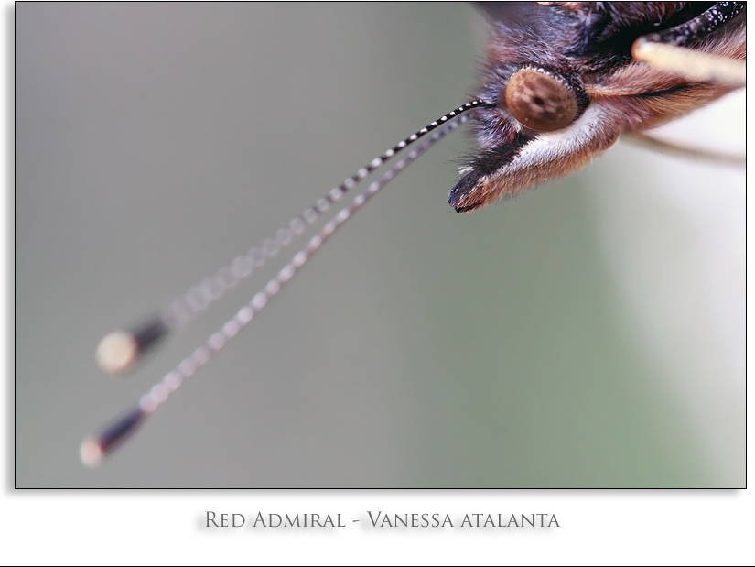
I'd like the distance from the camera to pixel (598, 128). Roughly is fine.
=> 2 cm
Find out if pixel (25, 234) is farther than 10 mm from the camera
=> yes
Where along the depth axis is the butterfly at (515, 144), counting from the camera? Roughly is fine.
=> 2 cm
